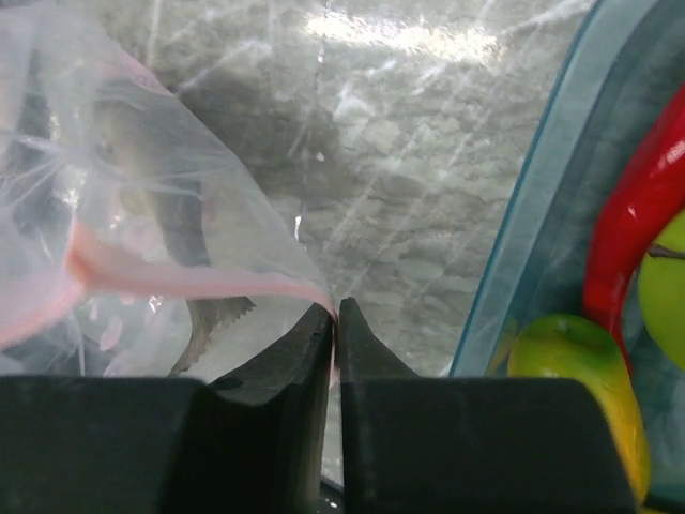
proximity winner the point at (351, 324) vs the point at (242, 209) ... point at (351, 324)
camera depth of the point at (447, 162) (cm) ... 22
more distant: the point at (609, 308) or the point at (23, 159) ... point at (23, 159)
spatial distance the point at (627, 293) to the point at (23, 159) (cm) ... 44
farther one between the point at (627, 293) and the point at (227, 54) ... point at (227, 54)
